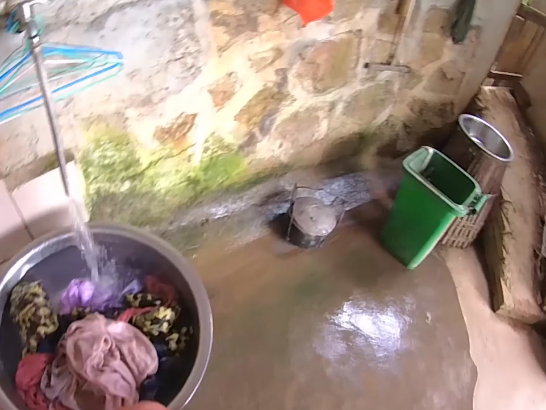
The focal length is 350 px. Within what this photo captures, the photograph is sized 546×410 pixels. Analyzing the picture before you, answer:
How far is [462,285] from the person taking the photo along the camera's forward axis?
2.04 meters

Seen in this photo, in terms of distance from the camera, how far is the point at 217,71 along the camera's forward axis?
1174 millimetres

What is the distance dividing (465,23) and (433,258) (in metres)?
1.44

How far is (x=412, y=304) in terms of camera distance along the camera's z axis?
1.79 m

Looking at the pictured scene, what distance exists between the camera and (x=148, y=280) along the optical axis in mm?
983

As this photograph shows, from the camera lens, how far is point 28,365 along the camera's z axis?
0.68m

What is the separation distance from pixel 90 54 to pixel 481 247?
2.58 metres

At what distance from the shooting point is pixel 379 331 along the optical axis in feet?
5.32

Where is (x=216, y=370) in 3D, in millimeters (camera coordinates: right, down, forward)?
(-215, 710, 1374)

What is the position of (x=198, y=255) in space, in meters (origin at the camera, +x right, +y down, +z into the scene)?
(-0.354, 0.241, 1.628)

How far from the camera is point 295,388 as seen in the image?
140.9 cm

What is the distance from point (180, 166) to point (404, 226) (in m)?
1.21

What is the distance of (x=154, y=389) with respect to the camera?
0.78m

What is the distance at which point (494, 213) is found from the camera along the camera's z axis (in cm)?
209.7

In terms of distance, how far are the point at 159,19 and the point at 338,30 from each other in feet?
2.82

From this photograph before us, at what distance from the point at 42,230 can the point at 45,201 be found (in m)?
0.16

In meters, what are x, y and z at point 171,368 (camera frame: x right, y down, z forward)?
(-0.251, 0.434, 0.826)

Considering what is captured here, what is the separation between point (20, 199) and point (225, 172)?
93.8 cm

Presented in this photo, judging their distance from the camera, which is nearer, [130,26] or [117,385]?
[117,385]
